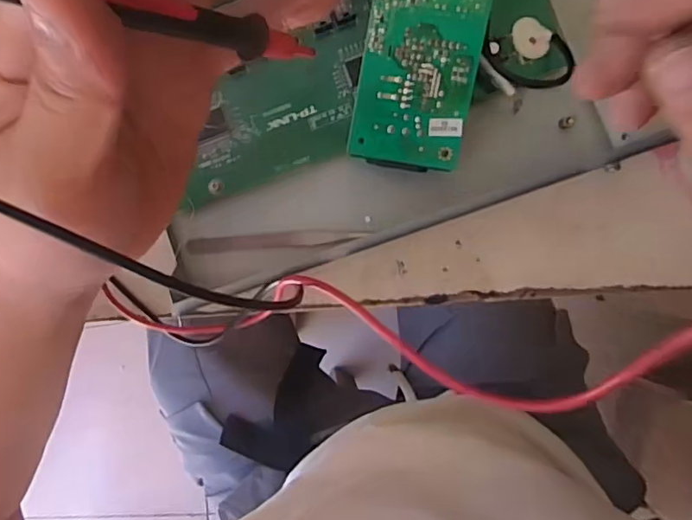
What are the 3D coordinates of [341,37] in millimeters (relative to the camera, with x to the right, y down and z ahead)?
(-3, -117, 294)

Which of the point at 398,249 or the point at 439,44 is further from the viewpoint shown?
the point at 398,249

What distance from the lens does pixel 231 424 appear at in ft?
1.791

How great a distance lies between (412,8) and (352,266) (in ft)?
0.428

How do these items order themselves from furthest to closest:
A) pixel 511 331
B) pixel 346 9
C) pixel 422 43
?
pixel 511 331 > pixel 346 9 > pixel 422 43

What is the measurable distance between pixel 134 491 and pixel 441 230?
1020mm

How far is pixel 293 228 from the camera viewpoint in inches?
11.99

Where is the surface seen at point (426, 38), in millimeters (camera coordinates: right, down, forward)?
(36, -101, 258)

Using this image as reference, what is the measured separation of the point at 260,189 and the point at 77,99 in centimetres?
18.1

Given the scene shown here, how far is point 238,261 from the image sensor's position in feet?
1.005

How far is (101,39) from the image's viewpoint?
11.2 centimetres

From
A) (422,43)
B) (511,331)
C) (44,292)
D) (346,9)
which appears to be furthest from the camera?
(511,331)

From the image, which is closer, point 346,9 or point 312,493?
point 346,9

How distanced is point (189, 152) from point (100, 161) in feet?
0.222

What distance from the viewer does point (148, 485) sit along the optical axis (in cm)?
109.6

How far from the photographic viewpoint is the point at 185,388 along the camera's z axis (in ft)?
1.864

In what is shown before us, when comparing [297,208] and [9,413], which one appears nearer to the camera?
[9,413]

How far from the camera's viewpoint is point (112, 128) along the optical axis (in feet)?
0.425

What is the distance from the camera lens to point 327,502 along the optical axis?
348 mm

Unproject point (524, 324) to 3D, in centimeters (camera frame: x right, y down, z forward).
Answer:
(16.4, 6.0, 54.8)

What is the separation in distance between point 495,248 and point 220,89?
6.62 inches

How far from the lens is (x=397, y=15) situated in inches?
10.01

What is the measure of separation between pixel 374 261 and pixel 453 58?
109 millimetres
